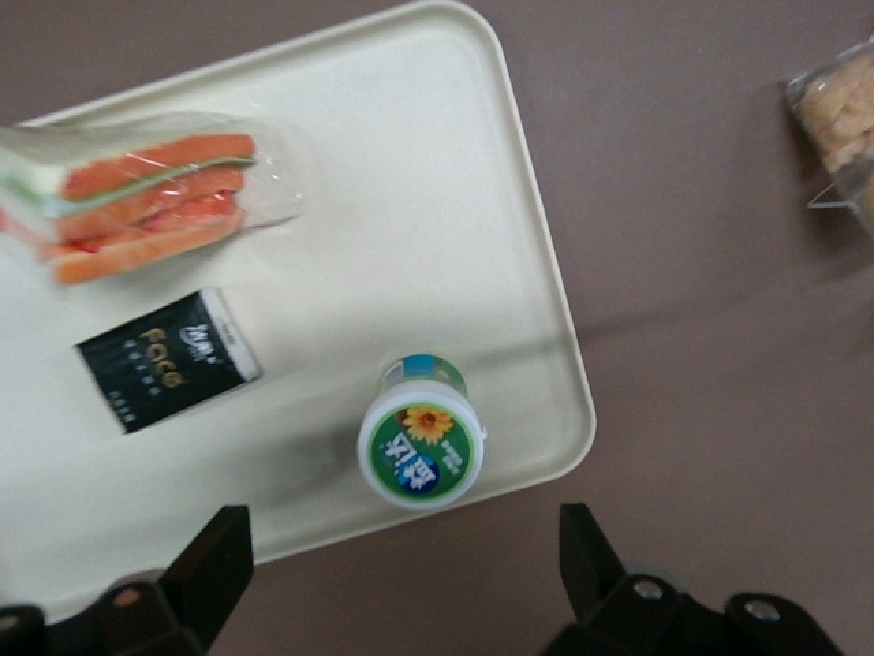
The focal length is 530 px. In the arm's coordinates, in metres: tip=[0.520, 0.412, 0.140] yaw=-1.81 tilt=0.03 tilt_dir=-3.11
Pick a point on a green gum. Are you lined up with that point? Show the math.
Green gum: pixel (419, 443)
Going straight down, the gripper lands at: (419, 428)
Offset right in the picture ~ 0.000 m
Offset up in the picture ~ -0.007 m
Picture right, in the arm's axes = (cos(yaw), sin(yaw)) = (cos(-1.81), sin(-1.81)) = (-0.237, -0.972)
Picture up, in the arm's axes = (-sin(yaw), cos(yaw)) = (0.972, -0.237)
Move = offset right * picture right + offset up * picture up = 0.000 * (-0.237, -0.972) + (-0.007) * (0.972, -0.237) = (-0.007, 0.002) m
Target = tip + move = (0.520, 0.412) + (-0.007, 0.002) = (0.513, 0.414) m
Length of the move = sqrt((-0.007)**2 + 0.002**2) = 0.007 m
Lined up (within 0.02 m)? 0.007 < 0.02, so yes
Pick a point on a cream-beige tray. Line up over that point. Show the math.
Cream-beige tray: pixel (410, 207)
Going straight down, the gripper lands at: (419, 428)
Offset right in the picture ~ -0.005 m
Offset up in the picture ~ 0.098 m
Picture right, in the arm's axes = (cos(yaw), sin(yaw)) = (cos(-1.81), sin(-1.81)) = (-0.237, -0.972)
Picture up, in the arm's axes = (-sin(yaw), cos(yaw)) = (0.972, -0.237)
Move = offset right * picture right + offset up * picture up = -0.005 * (-0.237, -0.972) + 0.098 * (0.972, -0.237) = (0.096, -0.018) m
Target = tip + move = (0.520, 0.412) + (0.096, -0.018) = (0.616, 0.394) m
Length of the move = sqrt(0.096**2 + (-0.018)**2) = 0.098 m
Lined up before the move (within 0.02 m)? 0.098 >= 0.02, so no
